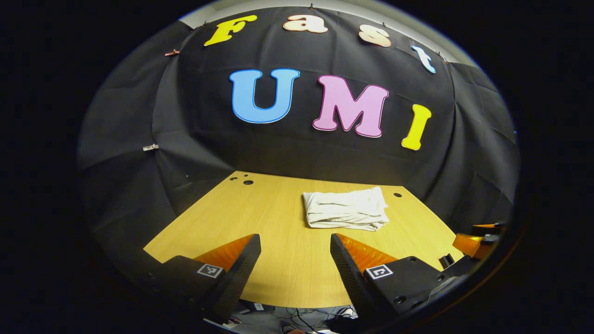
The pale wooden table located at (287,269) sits 0.310 metres from the camera.
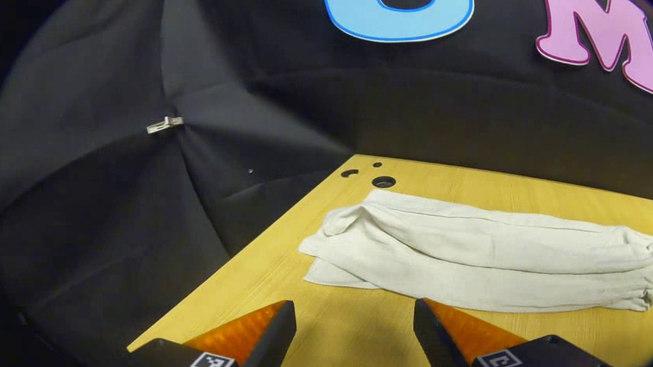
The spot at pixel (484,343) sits 0.072 metres from the camera.
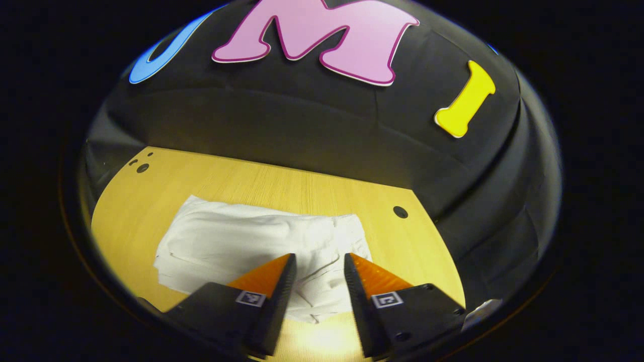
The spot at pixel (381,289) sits 0.071 metres from the camera.
